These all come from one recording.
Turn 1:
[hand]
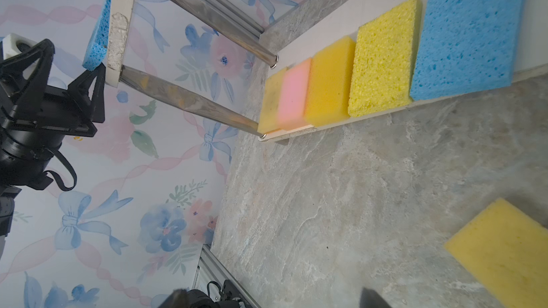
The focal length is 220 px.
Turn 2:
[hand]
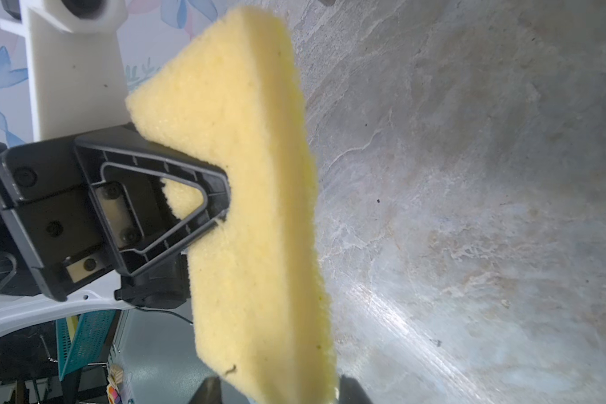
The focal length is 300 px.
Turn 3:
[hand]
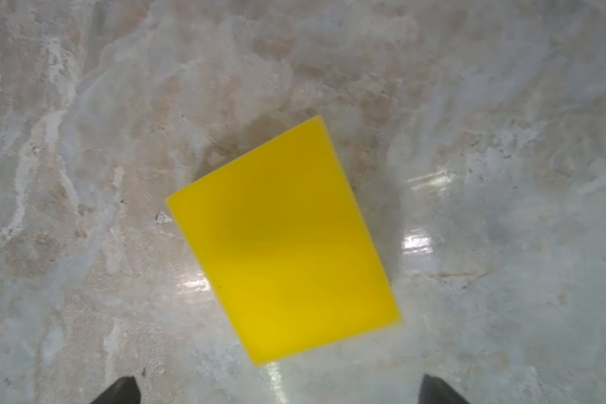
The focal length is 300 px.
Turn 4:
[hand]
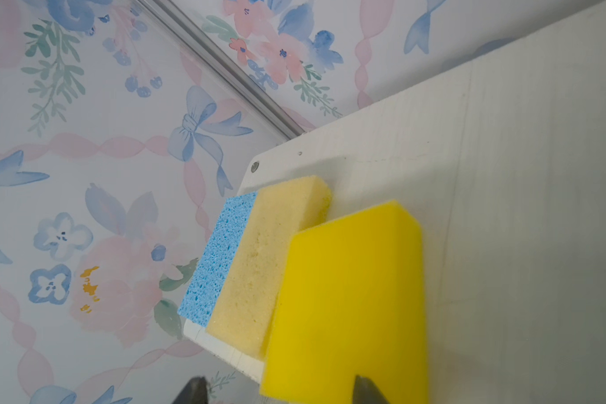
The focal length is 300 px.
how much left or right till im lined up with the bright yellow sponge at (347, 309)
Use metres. 0.031 meters to the right
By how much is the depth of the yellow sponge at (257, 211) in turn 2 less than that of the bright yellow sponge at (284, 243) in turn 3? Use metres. 0.023 meters
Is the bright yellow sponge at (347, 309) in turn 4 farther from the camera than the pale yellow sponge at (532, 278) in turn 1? No
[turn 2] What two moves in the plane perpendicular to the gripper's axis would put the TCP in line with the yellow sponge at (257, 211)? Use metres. 0.006 meters to the left / 0.047 meters up
